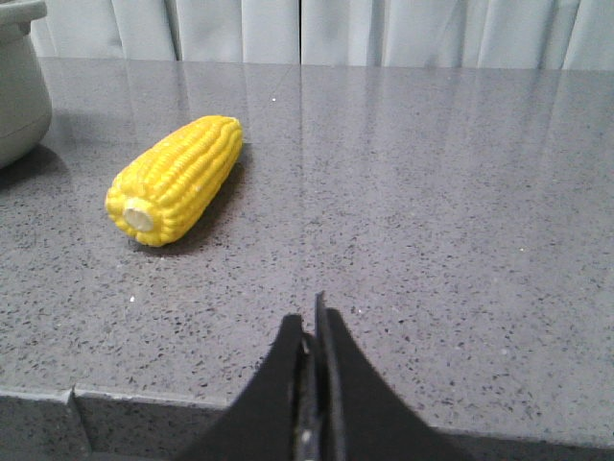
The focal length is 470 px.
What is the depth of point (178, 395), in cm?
19.1
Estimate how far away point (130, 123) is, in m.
0.487
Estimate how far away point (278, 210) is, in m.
0.322
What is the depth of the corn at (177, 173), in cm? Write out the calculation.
True size ≈ 4.9 cm
Endpoints: (151, 147), (208, 204)
Size in pixels = sqrt((208 - 151)^2 + (204 - 147)^2) = 81 px
Distance = focal length * true size / size in pixels = 470 * 4.9 / 81 = 28.4 cm
